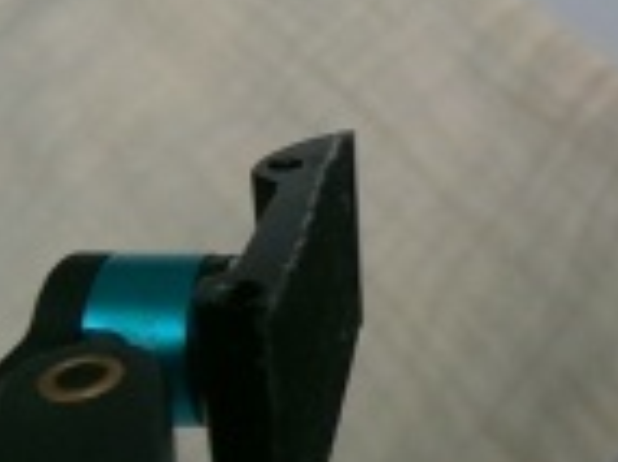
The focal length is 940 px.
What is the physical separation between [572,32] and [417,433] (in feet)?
0.263

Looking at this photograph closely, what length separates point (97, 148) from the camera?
0.189 m

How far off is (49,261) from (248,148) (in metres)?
0.041

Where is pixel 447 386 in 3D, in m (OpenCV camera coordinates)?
(0.022, 0.024, 0.149)

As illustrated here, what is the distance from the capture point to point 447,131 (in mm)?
169

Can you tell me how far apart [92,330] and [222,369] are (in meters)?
0.012

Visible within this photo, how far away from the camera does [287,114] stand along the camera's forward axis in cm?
18.0

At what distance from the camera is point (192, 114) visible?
0.187m

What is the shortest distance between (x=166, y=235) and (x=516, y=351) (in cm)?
6.7

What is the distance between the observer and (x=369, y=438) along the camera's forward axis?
149 mm

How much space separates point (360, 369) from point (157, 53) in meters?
0.082

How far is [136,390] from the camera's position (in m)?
0.070

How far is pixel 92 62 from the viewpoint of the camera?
0.200 metres

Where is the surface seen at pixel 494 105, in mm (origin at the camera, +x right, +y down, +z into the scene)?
(34, -23, 168)

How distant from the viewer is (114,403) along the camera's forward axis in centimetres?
6.9

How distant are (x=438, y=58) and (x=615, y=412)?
0.245 ft

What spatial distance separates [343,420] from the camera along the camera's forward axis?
15.1cm

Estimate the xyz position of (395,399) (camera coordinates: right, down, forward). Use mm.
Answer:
(14, 26, 150)
